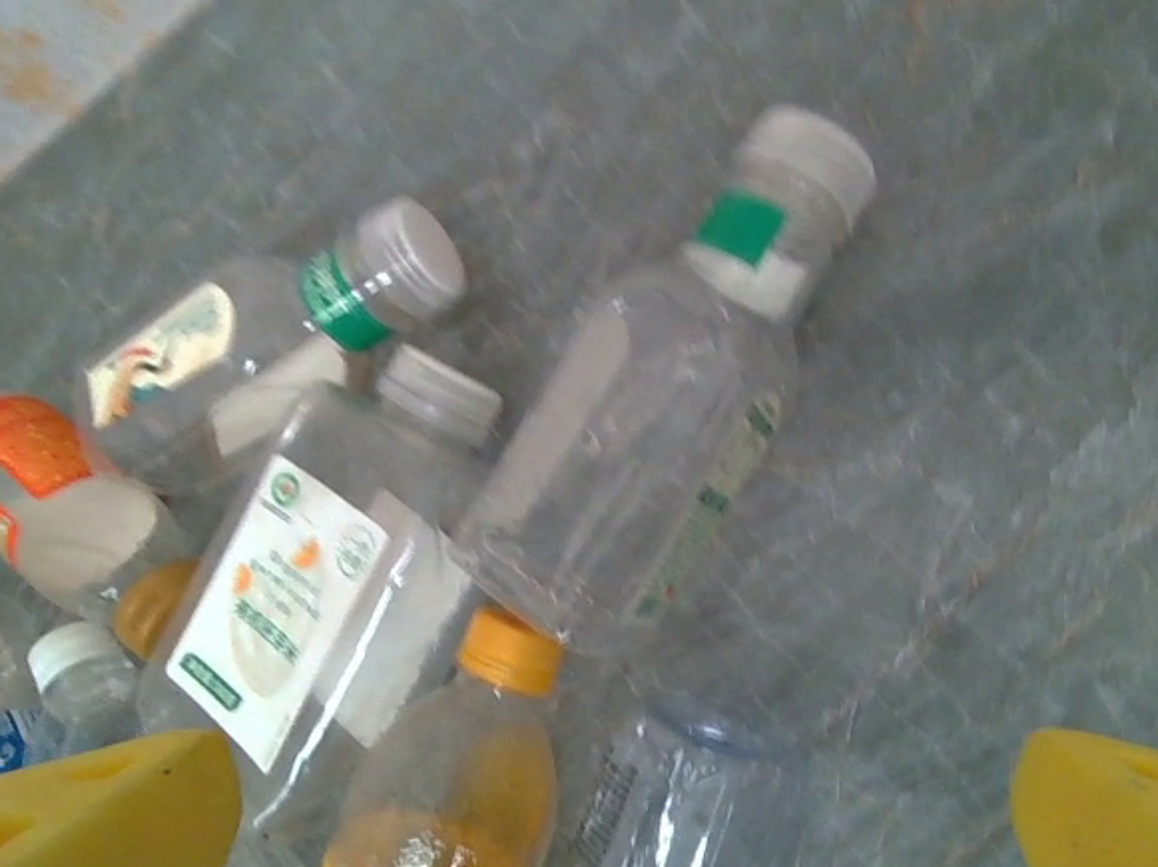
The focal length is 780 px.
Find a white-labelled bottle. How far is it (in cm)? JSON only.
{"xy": [606, 497], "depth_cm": 20.7}
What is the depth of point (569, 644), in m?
0.209
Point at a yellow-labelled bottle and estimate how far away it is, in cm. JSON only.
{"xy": [435, 858], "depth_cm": 21.5}
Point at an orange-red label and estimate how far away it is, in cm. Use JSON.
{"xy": [30, 447], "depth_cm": 32.7}
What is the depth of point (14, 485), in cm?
31.6
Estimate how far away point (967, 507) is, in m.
0.224
